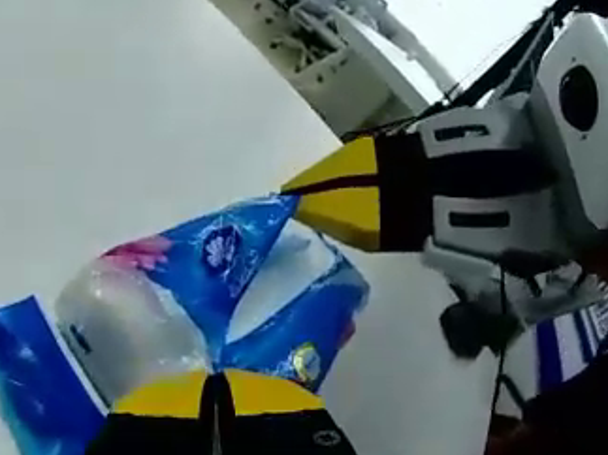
Query: Camera-to-blue tissue pack at pixel 202,301 range in inches? Answer in JSON.
Result: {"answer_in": 5.0}
Query: Can you tell me which is farther away, the spot at pixel 371,12 or the spot at pixel 72,27? Answer in JSON.
Result: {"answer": "spot at pixel 371,12"}
Query: Of the spot at pixel 437,230 and the spot at pixel 31,311, which one is farther from the camera? Answer in JSON.
Result: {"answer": "spot at pixel 437,230"}
